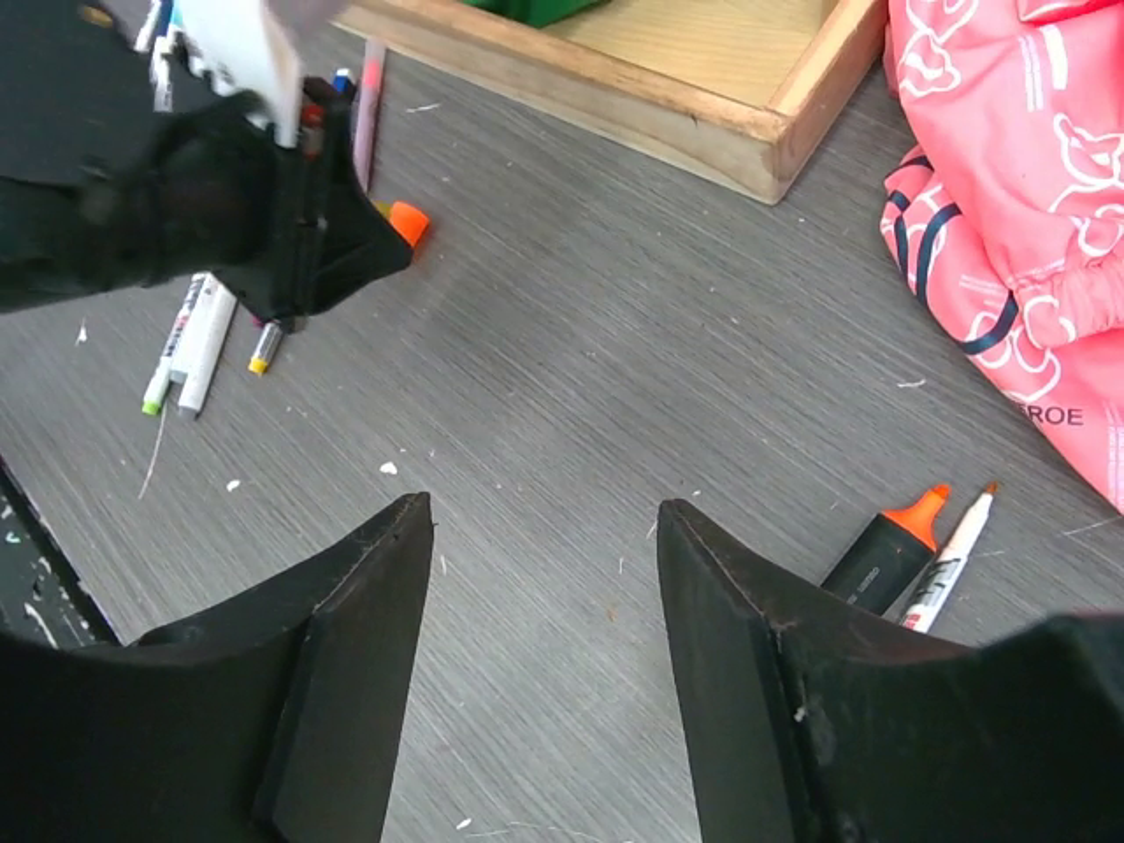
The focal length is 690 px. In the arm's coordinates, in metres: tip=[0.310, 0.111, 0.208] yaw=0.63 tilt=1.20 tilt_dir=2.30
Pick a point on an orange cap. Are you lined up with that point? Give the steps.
Orange cap: at (915, 518)
Spot straight below the gripper: (653, 588)
Offset right in the image ≈ 0.116 m
Offset up in the image ≈ 0.024 m
Image right, in the arm's axes = (cos(yaw), sin(yaw)) = (cos(0.63), sin(0.63)) = (0.808, 0.589)
Image up, in the arm's axes = (-sin(yaw), cos(yaw)) = (-0.589, 0.808)
Move = offset right * image right + offset up * image up = 0.116 * (0.808, 0.589) + 0.024 * (-0.589, 0.808) = (0.080, 0.088) m
Target = tip + move = (0.310, 0.111) + (0.080, 0.088) = (0.390, 0.199) m
Distance to move = sqrt(0.080^2 + 0.088^2) = 0.119 m
Lined up (within 0.02 m)? 0.119 >= 0.02, so no
